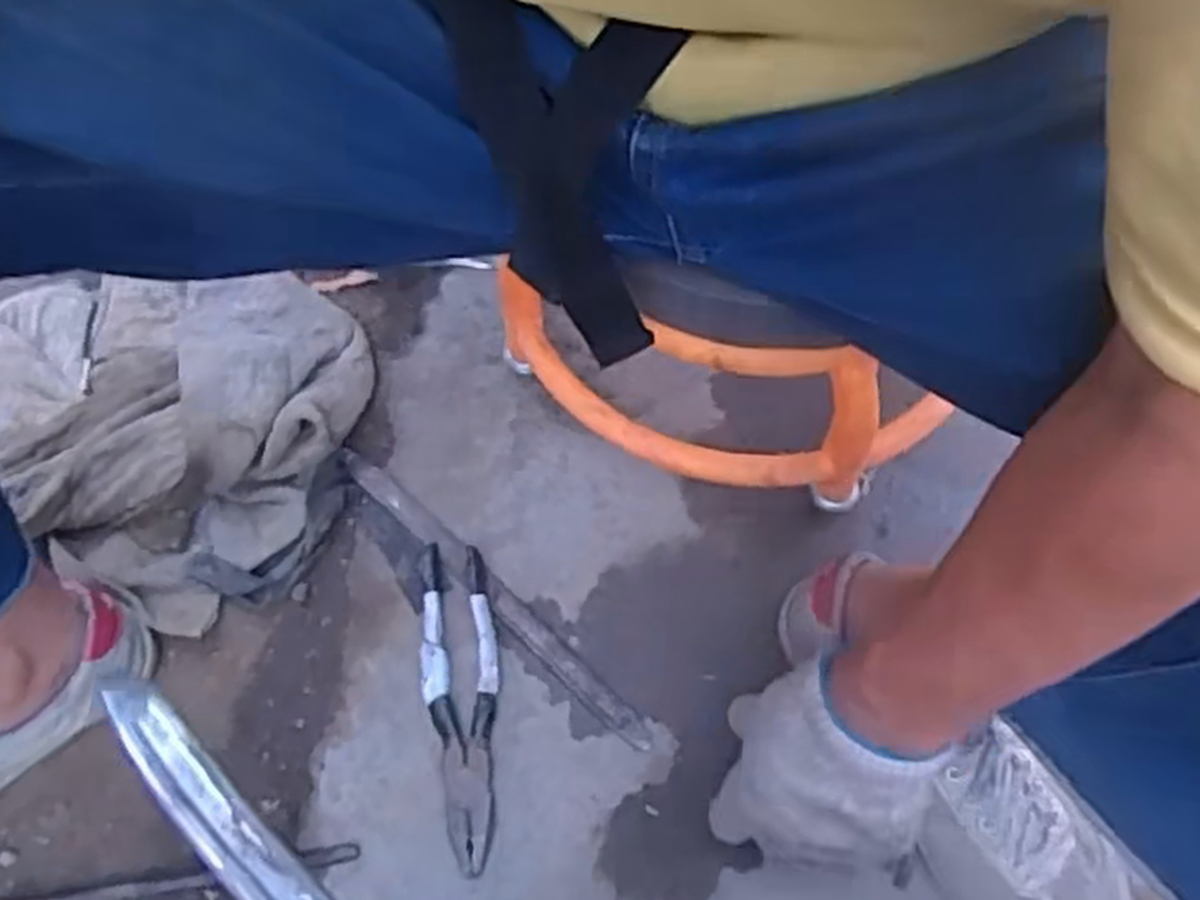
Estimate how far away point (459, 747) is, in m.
0.649
